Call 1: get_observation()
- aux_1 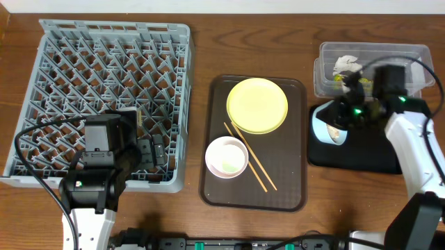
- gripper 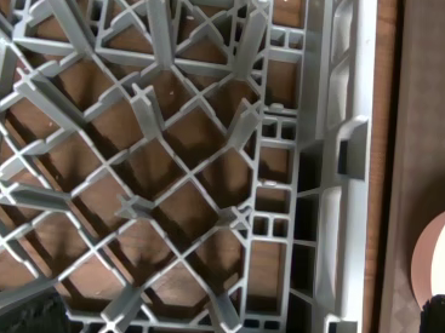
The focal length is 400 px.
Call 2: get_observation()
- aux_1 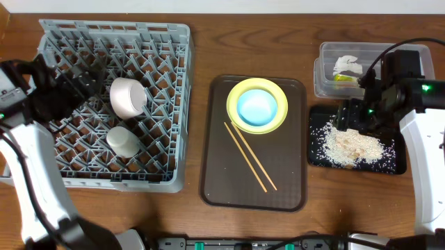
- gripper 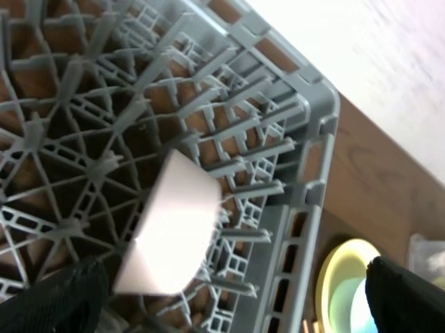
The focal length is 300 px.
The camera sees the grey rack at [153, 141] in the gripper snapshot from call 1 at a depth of 28 centimeters.
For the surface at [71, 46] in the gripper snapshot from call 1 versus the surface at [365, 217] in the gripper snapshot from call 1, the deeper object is the surface at [71, 46] in the gripper snapshot from call 1.
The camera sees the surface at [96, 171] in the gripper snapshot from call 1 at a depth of 26 centimeters.
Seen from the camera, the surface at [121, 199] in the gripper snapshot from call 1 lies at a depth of 25 centimeters.
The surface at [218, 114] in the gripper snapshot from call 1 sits 28 centimeters from the camera.
